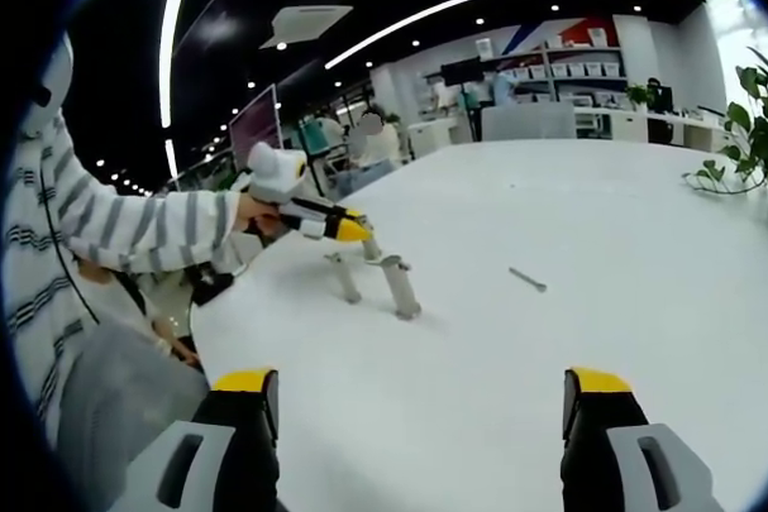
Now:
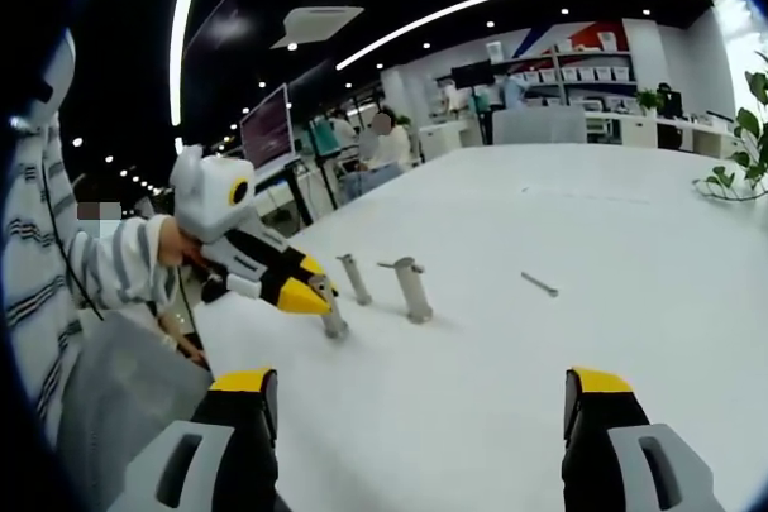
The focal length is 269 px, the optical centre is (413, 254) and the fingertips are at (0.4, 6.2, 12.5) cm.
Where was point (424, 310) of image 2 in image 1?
[412, 307]
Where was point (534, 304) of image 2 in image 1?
[522, 299]
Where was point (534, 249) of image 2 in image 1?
[522, 245]
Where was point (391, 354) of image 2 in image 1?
[380, 352]
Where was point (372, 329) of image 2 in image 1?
[361, 327]
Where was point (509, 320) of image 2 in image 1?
[497, 316]
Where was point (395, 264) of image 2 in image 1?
[382, 262]
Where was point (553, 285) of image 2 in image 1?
[541, 280]
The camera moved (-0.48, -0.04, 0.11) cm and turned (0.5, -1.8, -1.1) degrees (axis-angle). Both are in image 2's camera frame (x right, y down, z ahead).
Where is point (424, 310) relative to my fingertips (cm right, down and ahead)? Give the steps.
Match in image 1: (412, 307)
Lens distortion: small
With the camera's turn undone = (412, 307) rotated by (-0.5, 1.8, 1.1) degrees = (419, 310)
Disparity in x = 419 − 424 = -5 px, too small to triangulate
Depth by eye ≈ 25.9 cm
Right of the camera = (x − centre x) × depth / focal length = (424 − 413) × 25.9 / 269 = 1.1 cm
Down from the camera = (y − centre y) × depth / focal length = (310 − 254) × 25.9 / 269 = 5.4 cm
Offset = (right, down, depth) − fingertips = (1.1, 5.4, 25.9) − (0.4, 6.2, 12.5) = (0.7, -0.8, 13.4) cm
If I closed now, would that point be between the fingertips? no
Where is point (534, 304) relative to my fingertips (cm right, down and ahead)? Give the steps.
Match in image 1: (522, 299)
Lens distortion: small
With the camera's turn undone = (522, 299) rotated by (-0.5, 1.8, 1.1) degrees = (531, 304)
Disparity in x = 531 − 534 = -3 px, too small to triangulate
Depth by eye ≈ 23.8 cm
Right of the camera ≈ 11.7 cm
Down from the camera ≈ 4.8 cm
Offset = (right, down, depth) − fingertips = (11.7, 4.8, 23.8) − (0.4, 6.2, 12.5) = (11.3, -1.4, 11.3) cm
If I closed now, would that point be between the fingertips? no
